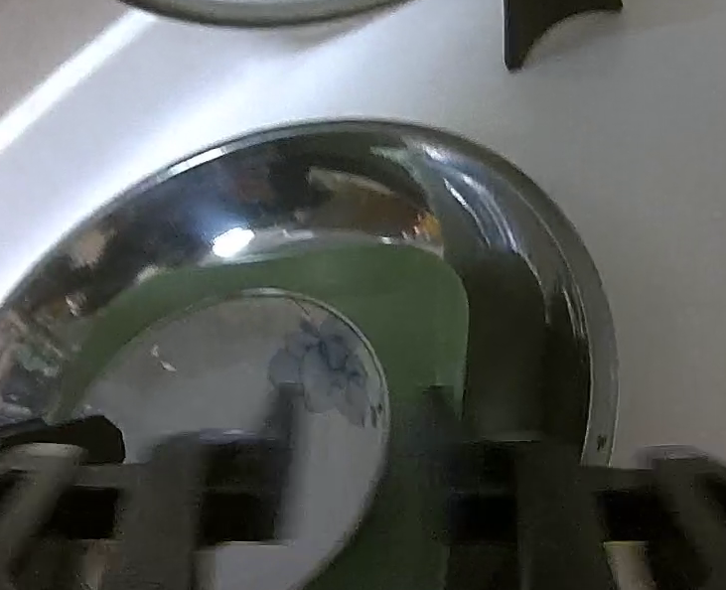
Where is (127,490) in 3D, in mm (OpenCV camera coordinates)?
(-28, 24, 83)

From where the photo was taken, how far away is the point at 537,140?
25.7 centimetres

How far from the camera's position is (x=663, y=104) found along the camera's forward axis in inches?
9.68

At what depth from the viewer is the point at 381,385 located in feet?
0.611

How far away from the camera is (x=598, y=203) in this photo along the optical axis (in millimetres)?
230

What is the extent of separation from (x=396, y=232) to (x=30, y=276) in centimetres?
13.6

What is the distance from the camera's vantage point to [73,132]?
311mm

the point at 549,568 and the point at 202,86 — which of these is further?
the point at 202,86

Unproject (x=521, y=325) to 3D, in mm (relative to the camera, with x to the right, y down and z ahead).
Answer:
(39, 8, 179)

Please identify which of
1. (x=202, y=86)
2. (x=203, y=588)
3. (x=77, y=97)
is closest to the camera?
(x=203, y=588)

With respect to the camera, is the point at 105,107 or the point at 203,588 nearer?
the point at 203,588

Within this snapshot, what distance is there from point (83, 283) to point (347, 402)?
116mm

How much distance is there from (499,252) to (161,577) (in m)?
0.143

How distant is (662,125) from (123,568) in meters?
0.232

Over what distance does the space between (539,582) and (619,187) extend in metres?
0.190

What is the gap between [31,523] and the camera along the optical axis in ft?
0.238

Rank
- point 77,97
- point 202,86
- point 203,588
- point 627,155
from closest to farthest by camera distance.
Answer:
point 203,588, point 627,155, point 77,97, point 202,86

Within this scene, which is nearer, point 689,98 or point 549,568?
point 549,568

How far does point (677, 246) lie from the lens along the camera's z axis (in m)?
0.209

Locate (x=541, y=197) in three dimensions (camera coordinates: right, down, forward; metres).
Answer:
(0.047, -0.025, 0.191)

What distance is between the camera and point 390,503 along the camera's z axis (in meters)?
0.156

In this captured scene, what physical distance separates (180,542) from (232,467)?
0.023 meters

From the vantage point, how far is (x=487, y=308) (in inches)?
7.44
